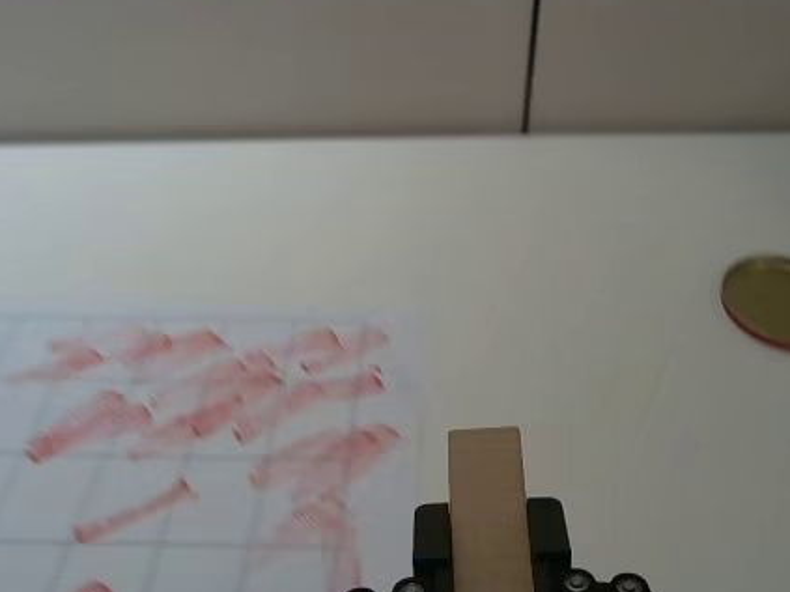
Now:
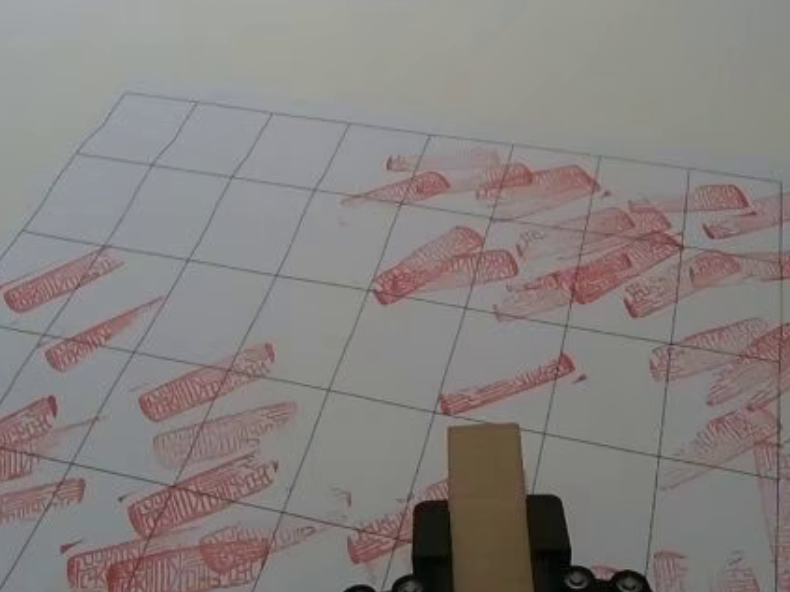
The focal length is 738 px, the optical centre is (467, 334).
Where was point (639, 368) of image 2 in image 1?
[241, 481]
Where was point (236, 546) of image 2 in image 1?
out of view
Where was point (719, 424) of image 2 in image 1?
[298, 514]
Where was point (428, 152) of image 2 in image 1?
[87, 332]
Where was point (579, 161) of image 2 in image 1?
[209, 325]
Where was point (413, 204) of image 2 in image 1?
[70, 377]
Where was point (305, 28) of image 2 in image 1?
out of view
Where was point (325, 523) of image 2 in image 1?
out of view
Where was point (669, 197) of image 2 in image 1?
[277, 344]
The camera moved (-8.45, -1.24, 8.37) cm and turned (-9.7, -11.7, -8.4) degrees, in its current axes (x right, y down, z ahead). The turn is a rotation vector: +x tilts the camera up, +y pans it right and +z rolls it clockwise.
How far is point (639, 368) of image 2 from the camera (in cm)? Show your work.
Same point in image 1: (241, 481)
Lens distortion: small
Without the rotation = (241, 481) rotated by (9.7, 11.7, 8.4) degrees = (391, 329)
Parallax in x = 391 − 639 = -248 px
Pixels from centre = 391 − 467 = -76 px
Depth = (focal length × move right − pixels from centre × move ahead) / parallax = (738 × (-8.45) − (-76) × 8.37) / (-248) = (-6236.1 − (-636.12)) / (-248) = -5599.98 / (-248) = 22.6 cm
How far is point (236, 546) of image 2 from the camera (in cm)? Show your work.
Same point in image 1: out of view, so can't triangulate
Estimated depth ≈ 19.8 cm
